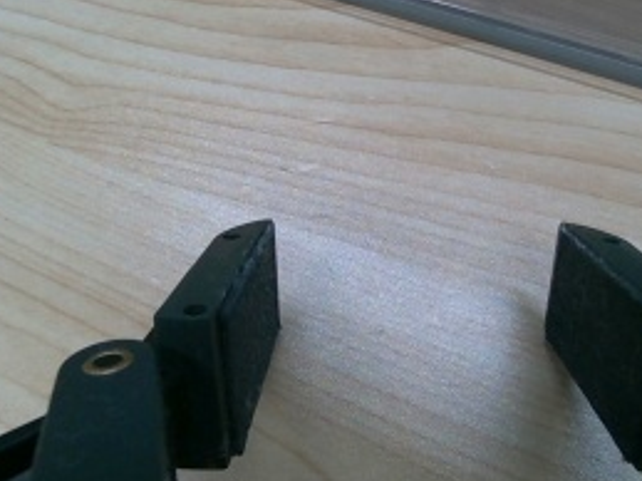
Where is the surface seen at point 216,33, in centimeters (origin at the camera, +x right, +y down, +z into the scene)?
(-2.8, -5.7, 15.3)

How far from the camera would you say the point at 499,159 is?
125 millimetres

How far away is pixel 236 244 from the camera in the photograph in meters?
0.085

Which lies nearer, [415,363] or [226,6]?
[415,363]

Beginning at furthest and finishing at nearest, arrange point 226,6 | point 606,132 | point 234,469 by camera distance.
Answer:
1. point 226,6
2. point 606,132
3. point 234,469

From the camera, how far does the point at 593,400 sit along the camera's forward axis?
0.238ft

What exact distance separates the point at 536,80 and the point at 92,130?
11.3cm

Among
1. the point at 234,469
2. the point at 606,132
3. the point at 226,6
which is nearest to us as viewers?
the point at 234,469

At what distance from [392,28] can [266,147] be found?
2.08 inches

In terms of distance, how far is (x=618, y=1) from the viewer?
148 millimetres

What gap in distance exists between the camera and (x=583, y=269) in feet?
0.251

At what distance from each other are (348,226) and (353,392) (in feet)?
0.119

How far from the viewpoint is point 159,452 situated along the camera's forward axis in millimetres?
53

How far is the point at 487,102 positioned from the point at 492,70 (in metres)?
0.012

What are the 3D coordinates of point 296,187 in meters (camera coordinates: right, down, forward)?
(-0.005, -0.012, 0.125)

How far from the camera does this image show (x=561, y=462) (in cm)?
9.1

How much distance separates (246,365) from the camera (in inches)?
3.01

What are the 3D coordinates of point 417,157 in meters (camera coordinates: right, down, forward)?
(0.023, -0.020, 0.127)

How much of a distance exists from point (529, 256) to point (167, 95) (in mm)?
98

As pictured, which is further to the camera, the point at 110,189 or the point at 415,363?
the point at 110,189

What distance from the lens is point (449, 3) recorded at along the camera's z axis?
15.1 centimetres

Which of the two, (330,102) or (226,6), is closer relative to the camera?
(330,102)
